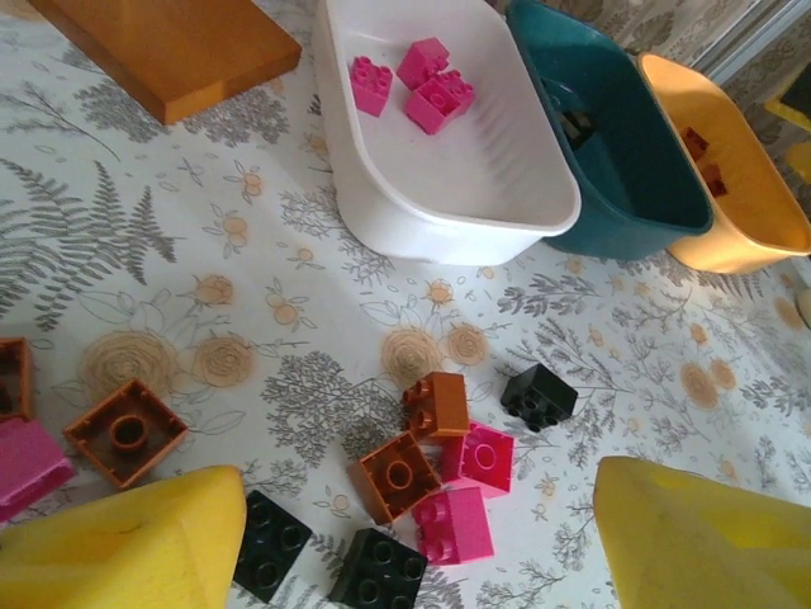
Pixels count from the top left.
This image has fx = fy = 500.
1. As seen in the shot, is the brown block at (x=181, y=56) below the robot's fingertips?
No.
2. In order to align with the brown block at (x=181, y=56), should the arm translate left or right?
With the gripper as reference, the brown block at (x=181, y=56) sits to the left.
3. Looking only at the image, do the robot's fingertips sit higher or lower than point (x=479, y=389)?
In the image, the robot's fingertips appear lower than point (x=479, y=389).
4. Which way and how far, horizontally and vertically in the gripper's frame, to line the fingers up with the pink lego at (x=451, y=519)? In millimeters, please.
The alignment correction needed for the pink lego at (x=451, y=519) in the gripper's frame is 17mm to the right and 114mm down.
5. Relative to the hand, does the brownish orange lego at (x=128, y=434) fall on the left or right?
The side of the gripper that the brownish orange lego at (x=128, y=434) is on is the left.
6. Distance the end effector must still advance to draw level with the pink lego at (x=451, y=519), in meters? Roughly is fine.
In the gripper's forward direction, the gap from the tips to the pink lego at (x=451, y=519) measures 0.09m.
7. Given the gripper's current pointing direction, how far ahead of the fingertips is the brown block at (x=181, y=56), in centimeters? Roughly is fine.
The axial distance from the jaws to the brown block at (x=181, y=56) is 27cm.
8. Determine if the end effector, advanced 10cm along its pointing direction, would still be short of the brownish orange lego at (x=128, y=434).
no
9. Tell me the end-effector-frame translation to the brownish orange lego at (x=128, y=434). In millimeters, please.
Using the gripper's own axes, the move from the fingertips to the brownish orange lego at (x=128, y=434) is 117mm to the left, 62mm down and 87mm forward.
